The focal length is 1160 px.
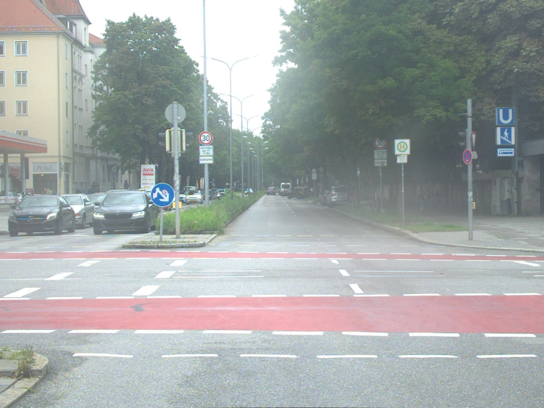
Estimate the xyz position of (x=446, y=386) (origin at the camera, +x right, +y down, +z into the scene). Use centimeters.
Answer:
(134, 139, 894)

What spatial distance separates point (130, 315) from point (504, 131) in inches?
1602

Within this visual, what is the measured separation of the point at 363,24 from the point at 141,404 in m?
48.9

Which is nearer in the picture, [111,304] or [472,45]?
[111,304]

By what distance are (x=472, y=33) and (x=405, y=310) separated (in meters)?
36.9

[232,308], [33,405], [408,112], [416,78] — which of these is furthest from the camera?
[408,112]

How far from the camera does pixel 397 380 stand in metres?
9.18

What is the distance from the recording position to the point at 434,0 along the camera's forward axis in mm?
47687

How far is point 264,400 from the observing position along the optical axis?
8.32 meters

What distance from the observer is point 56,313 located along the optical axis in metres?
14.0

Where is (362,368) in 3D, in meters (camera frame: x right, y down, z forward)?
(0.76, 1.39, 9.88)

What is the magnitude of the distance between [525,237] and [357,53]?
15439 mm

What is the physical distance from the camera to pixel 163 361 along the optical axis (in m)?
10.2

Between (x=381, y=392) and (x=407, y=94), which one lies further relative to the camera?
(x=407, y=94)

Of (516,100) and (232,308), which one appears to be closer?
(232,308)

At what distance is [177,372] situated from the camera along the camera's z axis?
9.53 meters

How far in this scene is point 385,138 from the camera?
53886mm

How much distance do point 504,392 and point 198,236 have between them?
83.3ft

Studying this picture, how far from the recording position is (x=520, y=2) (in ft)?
149

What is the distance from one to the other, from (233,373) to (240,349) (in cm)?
141

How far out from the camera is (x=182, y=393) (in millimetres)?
8641

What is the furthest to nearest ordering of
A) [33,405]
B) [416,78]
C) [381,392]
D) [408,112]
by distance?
[408,112] > [416,78] > [381,392] > [33,405]

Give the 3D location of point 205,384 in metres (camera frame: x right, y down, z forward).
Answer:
(-0.52, 1.39, 9.00)
